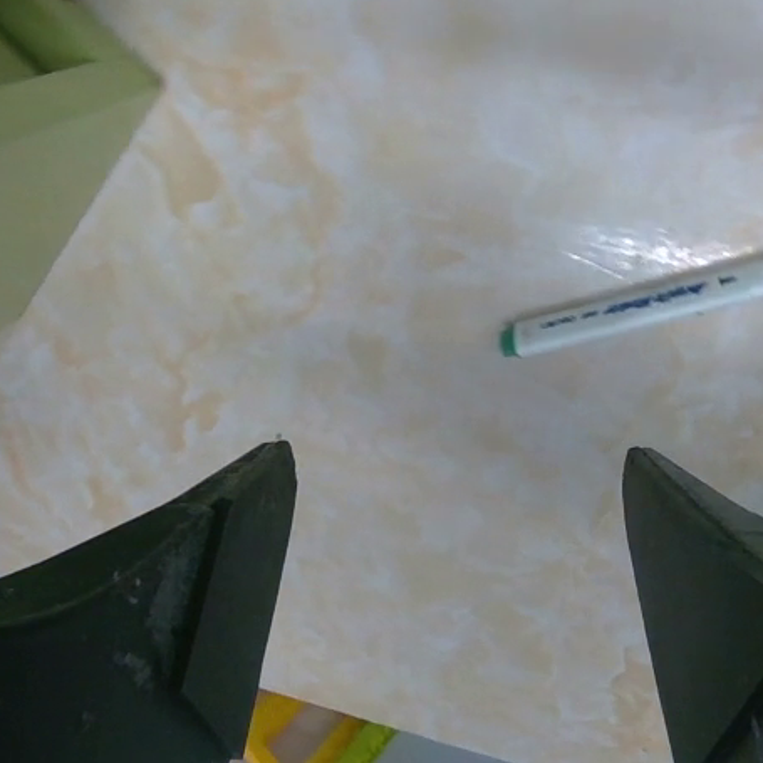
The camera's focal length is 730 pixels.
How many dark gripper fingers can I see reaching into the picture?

There are two dark gripper fingers in view.

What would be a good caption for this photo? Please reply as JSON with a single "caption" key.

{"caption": "A white marker with a green end lies on a mottled cream and tan surface in front of a dark gripper"}

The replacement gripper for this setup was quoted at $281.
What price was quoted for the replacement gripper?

$281

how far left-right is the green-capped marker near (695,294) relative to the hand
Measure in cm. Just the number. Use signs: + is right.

7.7

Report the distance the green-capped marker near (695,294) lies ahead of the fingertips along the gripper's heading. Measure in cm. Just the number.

8.7

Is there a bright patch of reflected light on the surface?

Yes, light is glinting off the surface on the right side.

